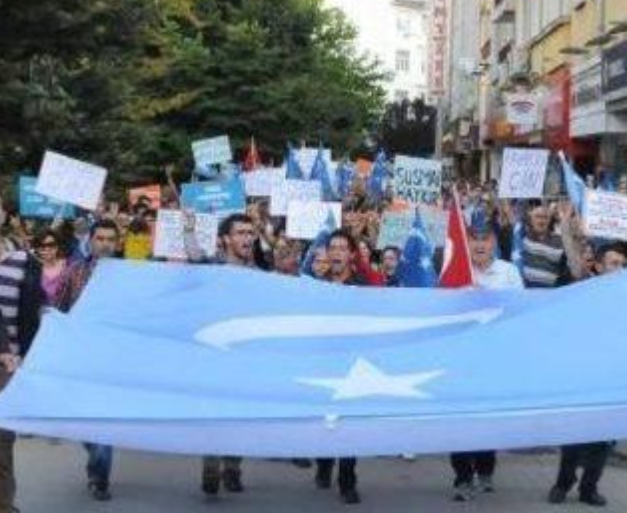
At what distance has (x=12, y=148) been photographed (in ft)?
75.0

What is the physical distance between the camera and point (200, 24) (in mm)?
40994

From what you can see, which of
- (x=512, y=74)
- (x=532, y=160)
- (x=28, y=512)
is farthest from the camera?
(x=512, y=74)

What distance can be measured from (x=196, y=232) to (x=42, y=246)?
206 cm

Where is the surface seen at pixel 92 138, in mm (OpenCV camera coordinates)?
(-3924, -2096, 24728)

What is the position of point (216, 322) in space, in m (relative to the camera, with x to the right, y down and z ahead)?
(-0.49, 0.33, 7.09)

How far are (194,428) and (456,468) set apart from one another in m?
4.46

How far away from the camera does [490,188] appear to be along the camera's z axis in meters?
30.4

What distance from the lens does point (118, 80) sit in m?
25.3

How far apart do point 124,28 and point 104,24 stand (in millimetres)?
522

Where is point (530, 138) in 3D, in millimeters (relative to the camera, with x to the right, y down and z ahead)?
(5403, -2946, 35218)

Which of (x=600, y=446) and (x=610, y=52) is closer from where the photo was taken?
(x=600, y=446)

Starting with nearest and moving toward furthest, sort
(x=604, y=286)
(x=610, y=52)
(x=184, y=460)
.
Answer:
(x=604, y=286) < (x=184, y=460) < (x=610, y=52)

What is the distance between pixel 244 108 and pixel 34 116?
19120 mm

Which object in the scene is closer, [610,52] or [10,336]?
[10,336]

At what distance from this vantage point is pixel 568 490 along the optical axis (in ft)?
30.1

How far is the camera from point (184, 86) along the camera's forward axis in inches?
1593

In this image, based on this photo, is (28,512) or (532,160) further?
(532,160)

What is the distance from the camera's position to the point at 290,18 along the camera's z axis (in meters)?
43.1

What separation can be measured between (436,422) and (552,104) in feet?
82.5

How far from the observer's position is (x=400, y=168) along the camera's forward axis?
1636 cm

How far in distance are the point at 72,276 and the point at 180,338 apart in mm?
3305

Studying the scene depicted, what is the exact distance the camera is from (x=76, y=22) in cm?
2438
